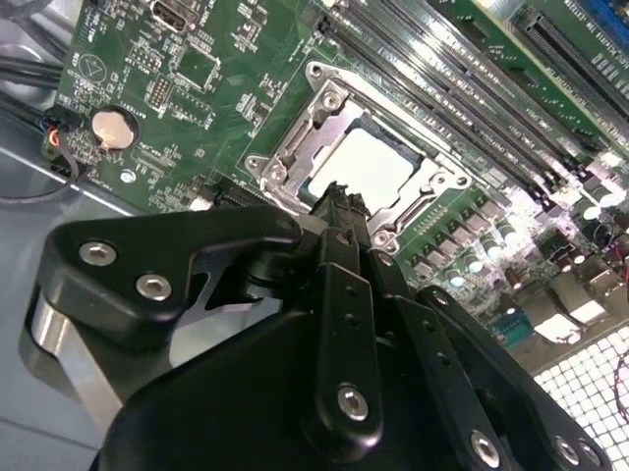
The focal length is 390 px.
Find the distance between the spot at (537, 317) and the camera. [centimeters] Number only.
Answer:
22.9
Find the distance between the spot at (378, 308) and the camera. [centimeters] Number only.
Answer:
10.6
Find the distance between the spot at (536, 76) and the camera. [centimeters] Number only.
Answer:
14.9
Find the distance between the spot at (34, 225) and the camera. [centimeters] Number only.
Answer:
17.9
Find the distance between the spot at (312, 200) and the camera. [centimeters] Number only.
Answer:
20.8
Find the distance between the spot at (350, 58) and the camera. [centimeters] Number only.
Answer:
17.0
